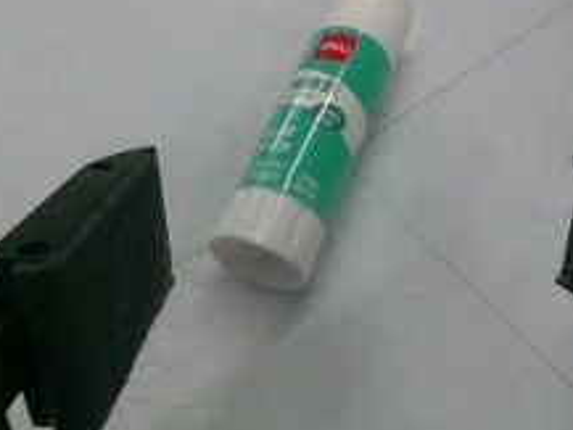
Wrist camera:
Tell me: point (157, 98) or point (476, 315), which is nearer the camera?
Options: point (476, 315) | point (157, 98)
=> point (476, 315)
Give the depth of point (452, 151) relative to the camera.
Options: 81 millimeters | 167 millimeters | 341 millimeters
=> 167 millimeters
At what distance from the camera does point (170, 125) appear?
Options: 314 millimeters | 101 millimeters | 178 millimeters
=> 178 millimeters
